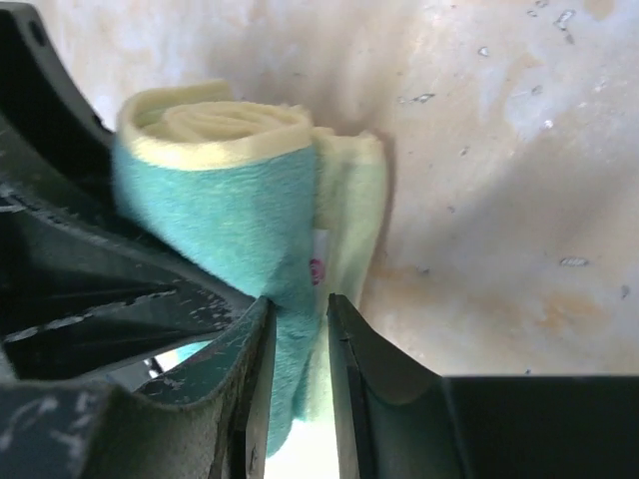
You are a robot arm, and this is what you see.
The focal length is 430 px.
**Question:** Does the end effector have to travel left to line up with the half-rolled teal towel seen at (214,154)? Write 1 for yes and 0 for no.
**Answer:** 1

**Question:** I need the approach-axis distance from the fingertips to the half-rolled teal towel. Report lengths in millimeters. No need to be exact.
**Answer:** 7 mm

